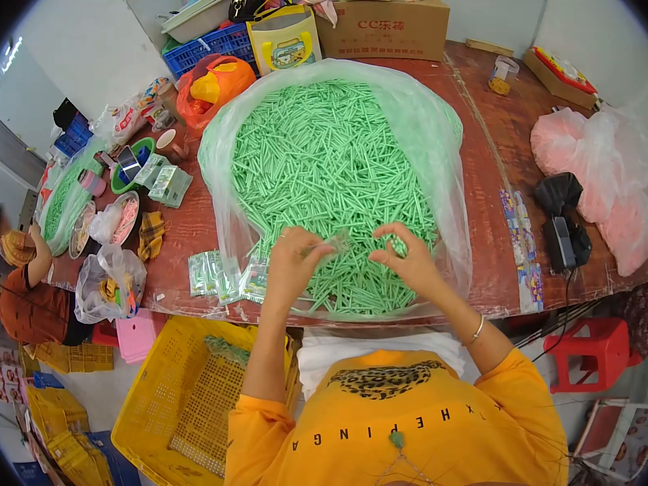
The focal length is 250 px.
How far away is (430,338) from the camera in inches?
21.61

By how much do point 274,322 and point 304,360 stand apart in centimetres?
31.9

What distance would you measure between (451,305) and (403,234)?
0.131 meters

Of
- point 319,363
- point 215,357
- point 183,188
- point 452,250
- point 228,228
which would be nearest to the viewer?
point 452,250

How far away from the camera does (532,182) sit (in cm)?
51.6

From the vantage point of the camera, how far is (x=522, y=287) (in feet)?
1.448

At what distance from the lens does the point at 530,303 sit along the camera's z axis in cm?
43.0

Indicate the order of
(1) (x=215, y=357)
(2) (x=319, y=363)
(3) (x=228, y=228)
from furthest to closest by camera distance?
(1) (x=215, y=357), (2) (x=319, y=363), (3) (x=228, y=228)

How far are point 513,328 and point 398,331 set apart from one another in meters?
1.087

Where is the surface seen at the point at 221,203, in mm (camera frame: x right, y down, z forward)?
(-207, -81, 471)

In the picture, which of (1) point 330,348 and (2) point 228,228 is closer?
(2) point 228,228

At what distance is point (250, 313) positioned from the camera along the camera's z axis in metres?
0.500

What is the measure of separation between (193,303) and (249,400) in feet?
0.992

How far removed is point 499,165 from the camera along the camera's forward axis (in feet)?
1.816

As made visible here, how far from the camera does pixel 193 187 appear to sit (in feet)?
2.244

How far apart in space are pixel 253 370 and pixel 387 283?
0.283 meters

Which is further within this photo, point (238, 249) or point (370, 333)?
point (370, 333)

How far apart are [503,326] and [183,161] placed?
164.6cm

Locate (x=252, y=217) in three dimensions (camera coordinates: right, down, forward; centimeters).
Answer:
(-14.8, -5.3, 50.1)

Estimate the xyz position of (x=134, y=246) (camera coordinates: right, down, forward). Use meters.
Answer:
(-0.609, 0.005, 0.632)

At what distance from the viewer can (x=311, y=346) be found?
601mm

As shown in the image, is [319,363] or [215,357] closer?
[319,363]

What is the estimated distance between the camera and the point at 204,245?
22.75 inches
